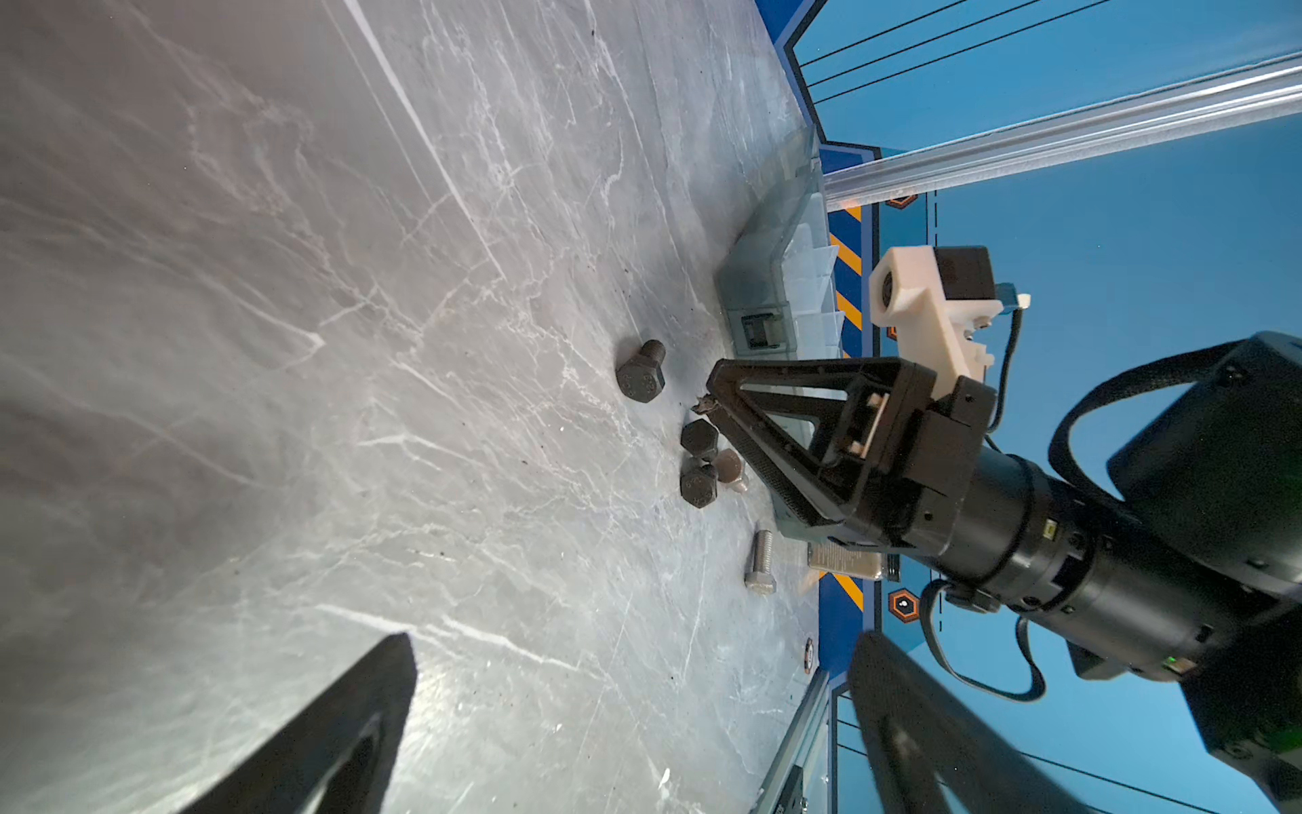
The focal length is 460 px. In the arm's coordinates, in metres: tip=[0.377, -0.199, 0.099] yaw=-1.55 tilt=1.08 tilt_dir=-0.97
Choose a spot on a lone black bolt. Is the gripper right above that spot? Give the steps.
Lone black bolt: pixel (639, 370)
Spot straight below the gripper: (393, 584)
Gap right in the picture ~ 0.112 m
Gap up in the picture ~ 0.070 m
Picture right, in the arm's axes = (cos(yaw), sin(yaw)) = (cos(-1.55), sin(-1.55)) = (0.021, -1.000)
Picture up, in the arm's axes = (-sin(yaw), cos(yaw)) = (1.000, 0.021)
Move = gap right * picture right + gap up * picture up = 0.112 * (0.021, -1.000) + 0.070 * (1.000, 0.021) = (0.072, -0.111) m
Goal = tip + move = (0.377, -0.199) + (0.072, -0.111) = (0.449, -0.310) m
Distance to move = sqrt(0.072**2 + (-0.111)**2) = 0.132 m
Lined up (within 0.02 m)? 0.132 >= 0.02, so no
